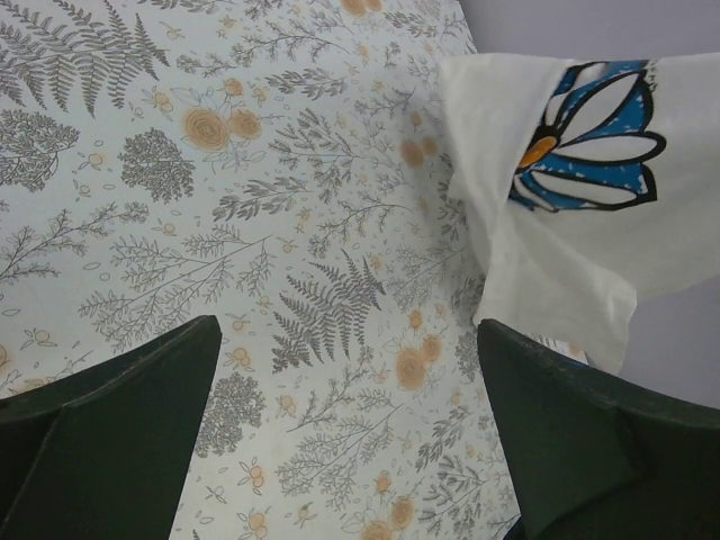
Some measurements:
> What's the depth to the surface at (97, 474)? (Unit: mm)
The camera is 79mm from the surface at (97, 474).
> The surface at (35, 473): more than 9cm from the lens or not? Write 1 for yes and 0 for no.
0
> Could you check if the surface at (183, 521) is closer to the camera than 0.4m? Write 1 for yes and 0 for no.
1
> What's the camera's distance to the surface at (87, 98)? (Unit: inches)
I'd say 13.3in.
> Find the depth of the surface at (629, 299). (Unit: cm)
Depth: 47.9cm.
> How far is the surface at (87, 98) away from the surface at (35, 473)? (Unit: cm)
My estimate is 35.6cm.
